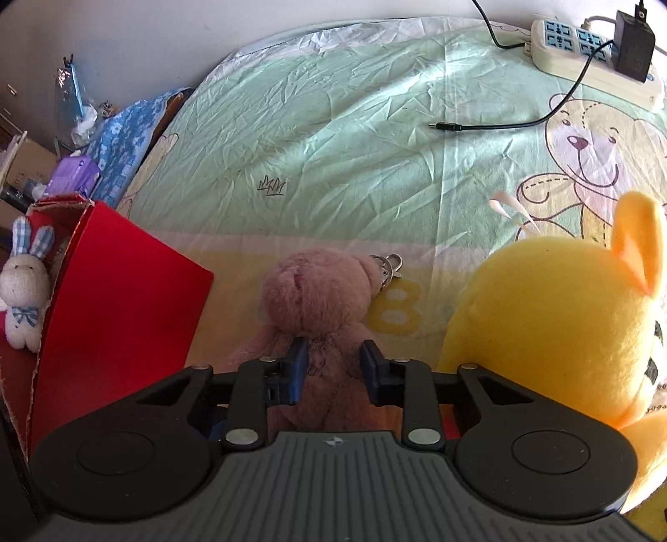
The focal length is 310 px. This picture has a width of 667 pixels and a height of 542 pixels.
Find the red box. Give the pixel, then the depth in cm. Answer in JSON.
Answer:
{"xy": [121, 300], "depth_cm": 16.8}

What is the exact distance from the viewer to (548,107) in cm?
20.7

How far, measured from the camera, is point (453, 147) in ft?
0.73

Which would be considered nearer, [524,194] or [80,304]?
[80,304]

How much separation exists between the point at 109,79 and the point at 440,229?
97.0 cm

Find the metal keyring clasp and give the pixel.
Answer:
[390, 267]

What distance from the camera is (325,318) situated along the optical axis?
139 mm

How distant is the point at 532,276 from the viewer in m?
0.09

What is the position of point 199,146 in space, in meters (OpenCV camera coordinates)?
(-0.172, -0.157, 0.345)

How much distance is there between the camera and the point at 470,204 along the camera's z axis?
20.1 centimetres

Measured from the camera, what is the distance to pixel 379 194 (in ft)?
0.75

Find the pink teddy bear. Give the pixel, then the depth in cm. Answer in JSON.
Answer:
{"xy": [317, 300], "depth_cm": 14.0}

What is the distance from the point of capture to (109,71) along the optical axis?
55.0 centimetres

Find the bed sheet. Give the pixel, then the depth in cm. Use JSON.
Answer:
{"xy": [334, 138], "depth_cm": 26.8}

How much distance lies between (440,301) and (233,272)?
16.2 cm

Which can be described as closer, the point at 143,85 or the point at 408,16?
the point at 408,16

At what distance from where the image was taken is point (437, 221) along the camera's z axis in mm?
206

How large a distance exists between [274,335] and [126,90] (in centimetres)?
91.9

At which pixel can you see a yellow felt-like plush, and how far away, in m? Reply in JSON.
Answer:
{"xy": [555, 325], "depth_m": 0.075}

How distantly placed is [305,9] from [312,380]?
0.50 metres

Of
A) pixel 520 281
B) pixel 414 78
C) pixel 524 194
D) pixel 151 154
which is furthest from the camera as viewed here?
pixel 151 154

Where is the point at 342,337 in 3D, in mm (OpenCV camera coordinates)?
(3, 30, 138)

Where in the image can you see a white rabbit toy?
(23, 292)
